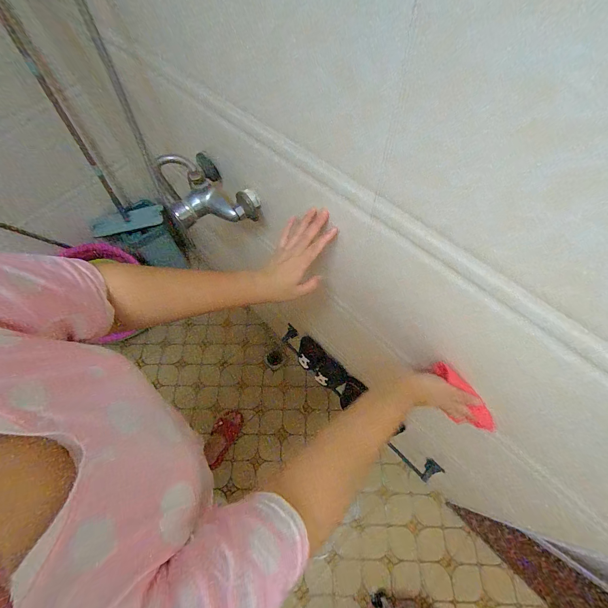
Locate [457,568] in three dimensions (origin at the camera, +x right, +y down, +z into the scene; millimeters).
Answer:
(541, 934, 1052)

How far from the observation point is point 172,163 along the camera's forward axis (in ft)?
1.707

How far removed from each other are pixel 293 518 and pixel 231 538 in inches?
2.98

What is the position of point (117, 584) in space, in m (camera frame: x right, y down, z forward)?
(-0.120, 0.181, 0.192)

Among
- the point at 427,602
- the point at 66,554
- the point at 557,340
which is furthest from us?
the point at 427,602

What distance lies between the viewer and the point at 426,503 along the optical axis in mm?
1140

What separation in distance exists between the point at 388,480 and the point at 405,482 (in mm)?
65

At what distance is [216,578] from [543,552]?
131.2cm

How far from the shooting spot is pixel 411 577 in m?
1.042

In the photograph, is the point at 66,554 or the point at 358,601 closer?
the point at 66,554

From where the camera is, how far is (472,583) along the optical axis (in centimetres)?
102.5

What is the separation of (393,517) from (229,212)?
1.256 m

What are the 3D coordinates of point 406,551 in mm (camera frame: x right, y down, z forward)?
(377, 906, 1090)

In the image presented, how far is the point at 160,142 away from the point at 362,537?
140.1 centimetres

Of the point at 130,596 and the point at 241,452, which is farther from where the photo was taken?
the point at 241,452

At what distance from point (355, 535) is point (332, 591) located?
0.184m

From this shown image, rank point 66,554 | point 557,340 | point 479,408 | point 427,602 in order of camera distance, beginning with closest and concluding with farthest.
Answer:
point 66,554 < point 557,340 < point 479,408 < point 427,602

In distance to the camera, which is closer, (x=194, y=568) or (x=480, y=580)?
(x=194, y=568)

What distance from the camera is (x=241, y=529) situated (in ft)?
0.943

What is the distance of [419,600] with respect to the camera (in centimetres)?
99.2

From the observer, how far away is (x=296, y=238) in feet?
1.538

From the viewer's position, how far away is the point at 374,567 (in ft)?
3.492

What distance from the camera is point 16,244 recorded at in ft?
1.998
